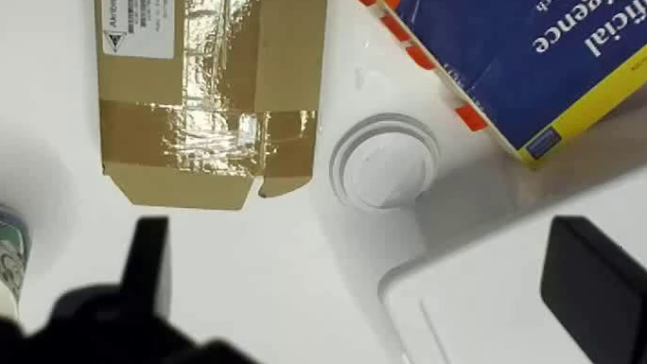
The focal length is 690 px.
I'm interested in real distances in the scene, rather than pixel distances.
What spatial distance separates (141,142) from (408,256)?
0.837ft

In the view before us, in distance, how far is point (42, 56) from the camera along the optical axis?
1.606ft

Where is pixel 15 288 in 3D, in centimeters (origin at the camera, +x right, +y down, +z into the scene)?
(-21.4, 7.5, 46.2)

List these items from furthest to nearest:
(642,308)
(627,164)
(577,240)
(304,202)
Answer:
(304,202) > (627,164) > (577,240) > (642,308)

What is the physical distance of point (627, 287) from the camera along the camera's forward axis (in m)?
0.139

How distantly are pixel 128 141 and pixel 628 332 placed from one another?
40.5 cm

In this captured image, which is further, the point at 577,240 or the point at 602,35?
the point at 602,35

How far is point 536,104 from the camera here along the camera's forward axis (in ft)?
1.783

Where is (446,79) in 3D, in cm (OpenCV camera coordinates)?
(9.1, -7.7, 53.8)

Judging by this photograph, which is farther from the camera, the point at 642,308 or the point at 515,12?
the point at 515,12

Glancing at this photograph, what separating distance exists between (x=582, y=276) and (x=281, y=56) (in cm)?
35.0

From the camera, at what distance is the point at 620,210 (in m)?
0.481

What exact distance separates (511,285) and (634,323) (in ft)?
1.176

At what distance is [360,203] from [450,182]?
7.5cm

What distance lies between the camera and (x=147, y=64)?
1.531ft

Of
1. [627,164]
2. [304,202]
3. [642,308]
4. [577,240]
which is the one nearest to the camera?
[642,308]

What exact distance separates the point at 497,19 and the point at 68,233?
1.216 ft

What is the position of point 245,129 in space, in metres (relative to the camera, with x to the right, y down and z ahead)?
(-0.057, -0.038, 0.496)

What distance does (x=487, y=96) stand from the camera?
1.755 feet

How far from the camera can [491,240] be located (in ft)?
1.546

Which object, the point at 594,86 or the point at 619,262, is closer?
the point at 619,262

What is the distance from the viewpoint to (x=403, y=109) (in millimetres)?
569

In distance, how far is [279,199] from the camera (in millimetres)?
579
